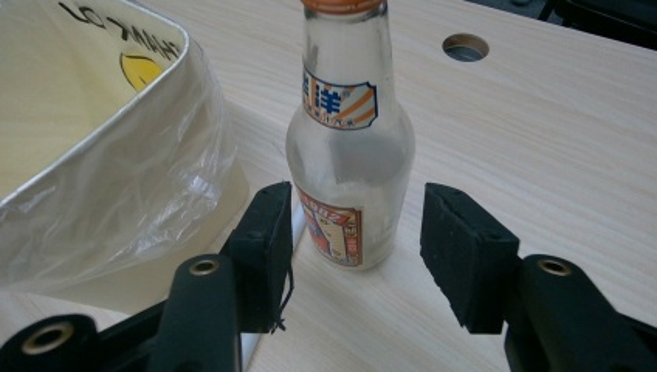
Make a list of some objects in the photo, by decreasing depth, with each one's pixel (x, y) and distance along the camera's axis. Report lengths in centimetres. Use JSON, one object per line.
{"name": "clear plastic bag", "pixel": [118, 146], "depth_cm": 15.5}
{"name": "clear glass bottle", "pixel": [350, 146], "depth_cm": 13.7}

